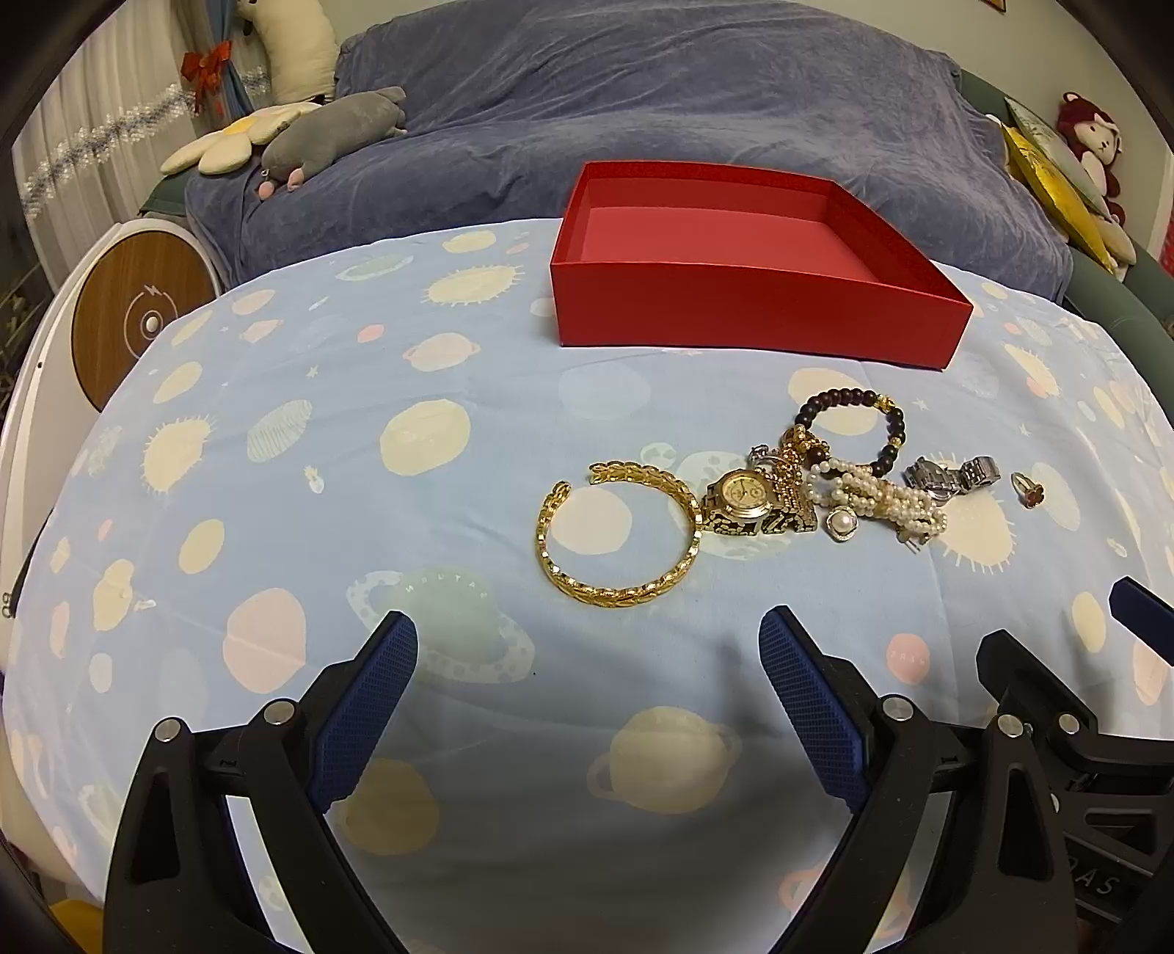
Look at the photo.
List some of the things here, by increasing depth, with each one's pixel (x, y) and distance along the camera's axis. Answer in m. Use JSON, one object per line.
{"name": "gold wristwatch", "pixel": [767, 496], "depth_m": 0.153}
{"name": "pearl bracelet", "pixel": [850, 491], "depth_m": 0.156}
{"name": "silver wristwatch", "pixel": [942, 483], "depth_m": 0.160}
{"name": "dark bead bracelet", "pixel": [886, 460], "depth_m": 0.171}
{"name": "red box", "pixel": [646, 253], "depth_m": 0.298}

